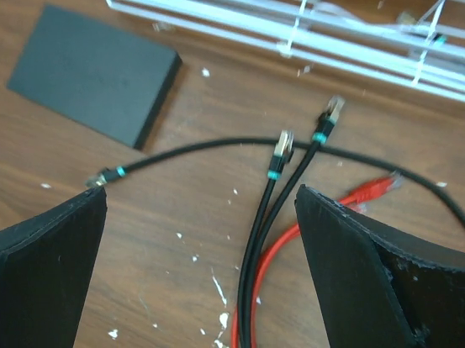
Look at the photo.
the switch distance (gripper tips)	0.222 m.
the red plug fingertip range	0.197 m.
